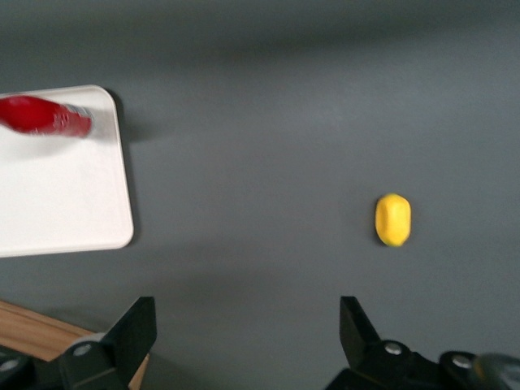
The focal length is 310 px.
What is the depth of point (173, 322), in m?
0.541
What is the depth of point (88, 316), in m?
0.544
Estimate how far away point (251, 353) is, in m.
0.546
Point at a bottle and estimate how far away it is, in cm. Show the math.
Pixel: (26, 114)
Edges: (45, 134), (46, 100)
Apparent size = √((46 - 45)² + (134 - 100)²) = 34 px
Physical size ≈ 4.3 cm
Distance from the camera = focal length × physical size / apparent size = 310 × 4.3 / 34 = 39.2 cm
